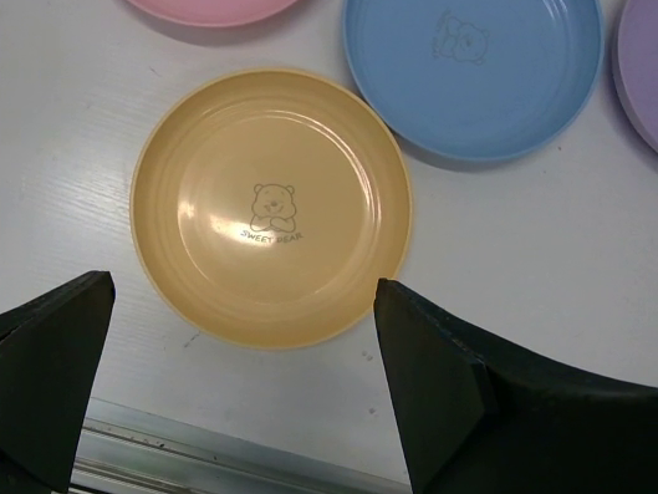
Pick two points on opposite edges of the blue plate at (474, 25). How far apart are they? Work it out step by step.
Actual size ≈ 20.0 cm
Opposite edges: (345, 45), (602, 45)
Apparent size = 602 - 345 = 257 px
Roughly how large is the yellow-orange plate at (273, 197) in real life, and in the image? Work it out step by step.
Actual size ≈ 19.8 cm
Opposite edges: (131, 209), (411, 209)
Apparent size = 411 - 131 = 280 px
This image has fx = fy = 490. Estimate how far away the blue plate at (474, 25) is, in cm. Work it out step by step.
Depth = focal length * actual size / apparent size = 490 * 20.0 / 257 = 38.1 cm
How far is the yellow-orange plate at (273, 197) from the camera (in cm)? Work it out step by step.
Depth = focal length * actual size / apparent size = 490 * 19.8 / 280 = 34.6 cm
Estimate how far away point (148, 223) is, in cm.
34.7
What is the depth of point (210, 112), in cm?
35.6
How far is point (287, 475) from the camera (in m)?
0.357
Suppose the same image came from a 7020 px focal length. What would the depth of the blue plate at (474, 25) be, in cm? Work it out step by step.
Depth = focal length * actual size / apparent size = 7020 * 20.0 / 257 = 546.3 cm
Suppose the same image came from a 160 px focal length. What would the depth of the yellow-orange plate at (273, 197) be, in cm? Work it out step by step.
Depth = focal length * actual size / apparent size = 160 * 19.8 / 280 = 11.3 cm
